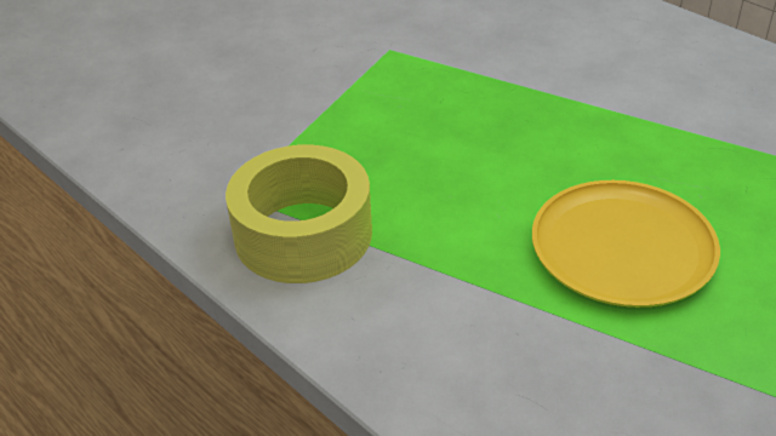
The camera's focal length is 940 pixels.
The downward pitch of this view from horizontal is 41°.
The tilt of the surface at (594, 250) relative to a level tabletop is 0°.
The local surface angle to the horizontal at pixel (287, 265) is 90°.
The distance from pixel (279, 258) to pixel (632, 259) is 26.4 centimetres.
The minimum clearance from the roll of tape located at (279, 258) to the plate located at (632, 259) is 12.4 centimetres.
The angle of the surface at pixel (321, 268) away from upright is 0°.
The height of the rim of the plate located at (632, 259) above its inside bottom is 0.8 centimetres.
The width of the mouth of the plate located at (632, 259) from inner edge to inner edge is 13.2 centimetres.
